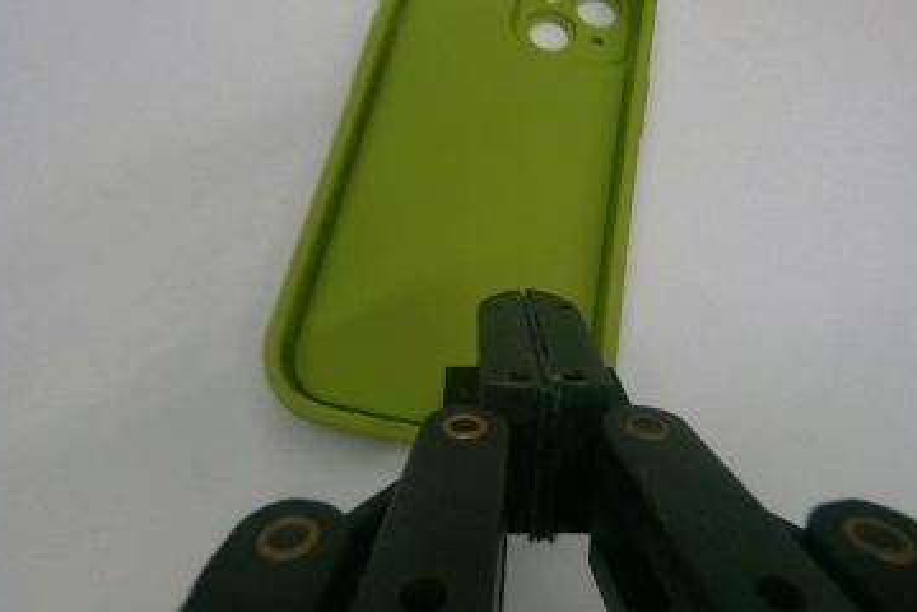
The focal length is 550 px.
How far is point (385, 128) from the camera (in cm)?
15.0
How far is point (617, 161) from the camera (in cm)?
15.0
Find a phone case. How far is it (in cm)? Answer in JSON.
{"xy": [472, 205], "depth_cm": 14.4}
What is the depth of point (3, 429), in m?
0.119
